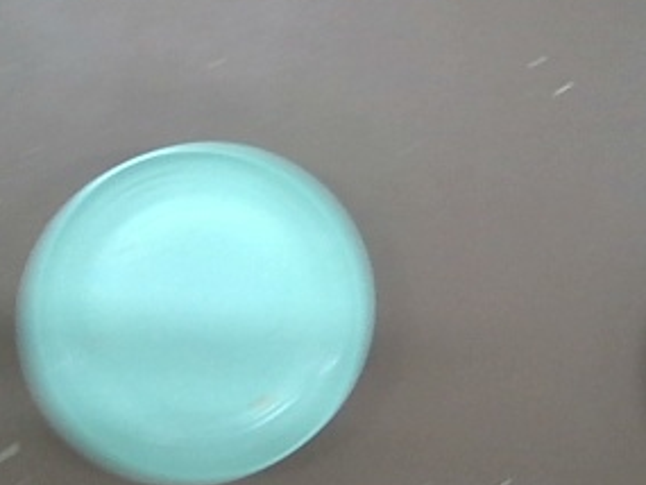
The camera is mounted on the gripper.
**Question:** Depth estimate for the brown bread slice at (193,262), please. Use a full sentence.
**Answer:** I can't tell, because I don't see any brown bread slice.

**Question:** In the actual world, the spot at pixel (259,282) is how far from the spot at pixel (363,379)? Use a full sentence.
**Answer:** The 3D distance between the spot at pixel (259,282) and the spot at pixel (363,379) comes to 0.093 m.

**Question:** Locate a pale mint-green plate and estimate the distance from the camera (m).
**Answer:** (196,313), 0.527 m

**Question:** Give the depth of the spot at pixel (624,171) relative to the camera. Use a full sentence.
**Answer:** The spot at pixel (624,171) lies at roughly 0.583 m from the camera.

